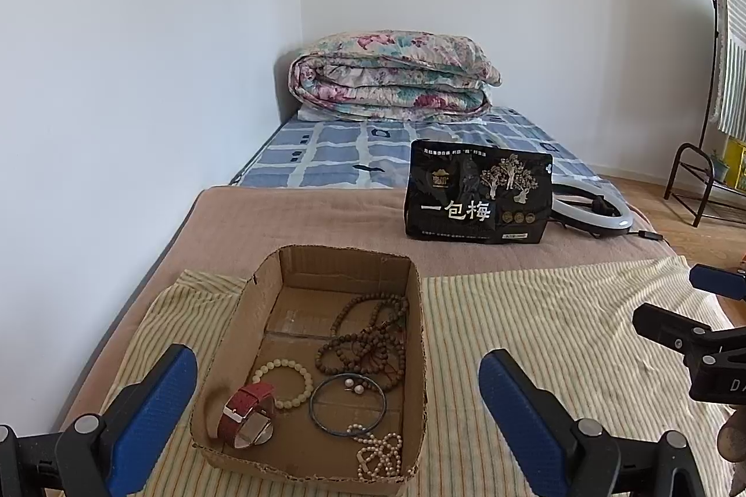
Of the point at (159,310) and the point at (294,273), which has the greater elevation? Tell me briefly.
It's the point at (294,273).
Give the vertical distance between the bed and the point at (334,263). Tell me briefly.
Its height is 4.5 cm.
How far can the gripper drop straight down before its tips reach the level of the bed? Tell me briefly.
The tips are 19.8 cm up.
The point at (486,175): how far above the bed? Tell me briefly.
It's 9.8 cm up.
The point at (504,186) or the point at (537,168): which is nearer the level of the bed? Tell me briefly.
The point at (504,186) is lower.
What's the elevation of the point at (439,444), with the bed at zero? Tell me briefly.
Its height is 0.0 cm.
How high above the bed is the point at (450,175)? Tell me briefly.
Its height is 9.5 cm.
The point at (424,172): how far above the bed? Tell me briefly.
Its height is 9.8 cm.
